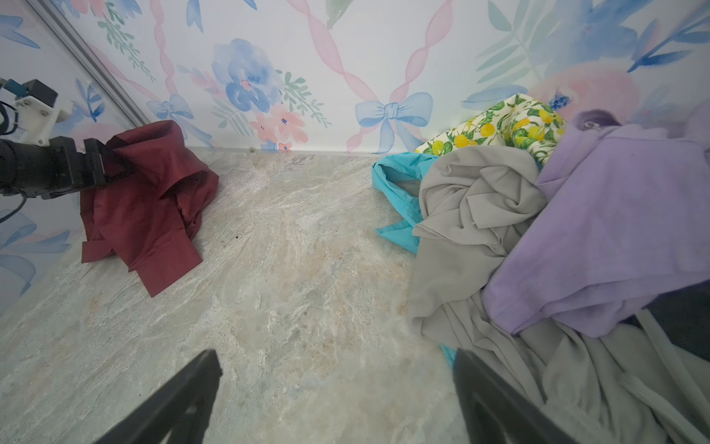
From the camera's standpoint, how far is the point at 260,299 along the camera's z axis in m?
0.383

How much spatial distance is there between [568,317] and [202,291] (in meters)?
0.473

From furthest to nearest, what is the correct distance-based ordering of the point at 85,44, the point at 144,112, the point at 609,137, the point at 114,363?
1. the point at 144,112
2. the point at 85,44
3. the point at 114,363
4. the point at 609,137

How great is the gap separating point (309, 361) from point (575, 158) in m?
0.356

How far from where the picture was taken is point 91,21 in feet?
1.684

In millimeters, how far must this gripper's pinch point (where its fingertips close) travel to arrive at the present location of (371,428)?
239

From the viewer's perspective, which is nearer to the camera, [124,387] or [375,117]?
[124,387]

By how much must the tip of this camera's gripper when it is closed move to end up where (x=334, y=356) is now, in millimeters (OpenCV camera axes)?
(-2, 110, 222)

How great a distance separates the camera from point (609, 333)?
212 mm

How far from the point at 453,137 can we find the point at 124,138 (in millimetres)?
579

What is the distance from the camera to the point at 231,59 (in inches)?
19.16

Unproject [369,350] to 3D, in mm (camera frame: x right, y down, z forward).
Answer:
(41, 152, 311)

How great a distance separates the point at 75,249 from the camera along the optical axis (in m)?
0.541

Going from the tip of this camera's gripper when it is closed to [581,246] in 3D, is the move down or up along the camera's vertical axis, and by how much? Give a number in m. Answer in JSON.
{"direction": "up", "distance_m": 0.029}

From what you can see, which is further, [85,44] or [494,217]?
[85,44]

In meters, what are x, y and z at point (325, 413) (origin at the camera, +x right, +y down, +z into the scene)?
(-0.012, 0.206, 0.284)

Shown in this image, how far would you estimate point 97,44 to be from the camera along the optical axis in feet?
1.818

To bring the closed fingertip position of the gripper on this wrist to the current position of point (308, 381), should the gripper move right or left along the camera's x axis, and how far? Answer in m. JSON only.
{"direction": "left", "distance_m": 0.033}

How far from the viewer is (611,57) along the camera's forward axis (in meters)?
0.325

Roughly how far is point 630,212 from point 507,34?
265mm

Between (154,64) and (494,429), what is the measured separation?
75.8 cm

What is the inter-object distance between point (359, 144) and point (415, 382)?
424 millimetres

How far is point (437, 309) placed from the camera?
30.6 cm

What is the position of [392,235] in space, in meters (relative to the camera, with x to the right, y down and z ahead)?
(0.084, 0.020, 0.378)

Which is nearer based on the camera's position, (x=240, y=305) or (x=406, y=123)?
(x=240, y=305)

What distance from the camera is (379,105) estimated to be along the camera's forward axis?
0.466 metres

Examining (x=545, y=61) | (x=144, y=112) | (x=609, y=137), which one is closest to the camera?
(x=609, y=137)
